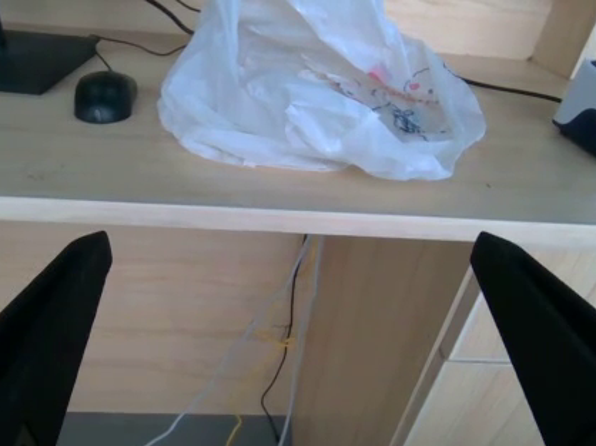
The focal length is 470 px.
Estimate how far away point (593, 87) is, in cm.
42.9
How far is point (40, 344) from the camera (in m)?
0.085
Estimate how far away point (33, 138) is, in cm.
38.0
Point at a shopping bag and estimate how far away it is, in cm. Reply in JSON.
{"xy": [320, 86], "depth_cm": 30.8}
